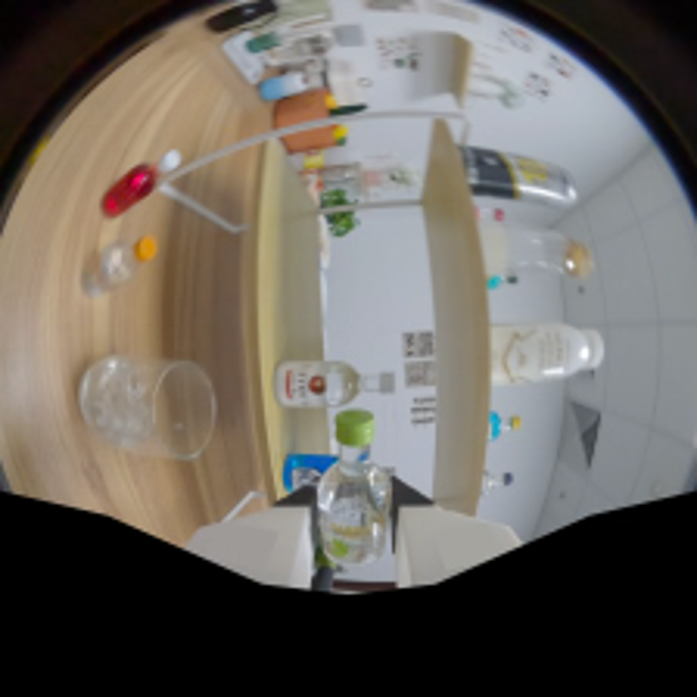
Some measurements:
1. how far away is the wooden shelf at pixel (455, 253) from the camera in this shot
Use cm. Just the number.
21.2
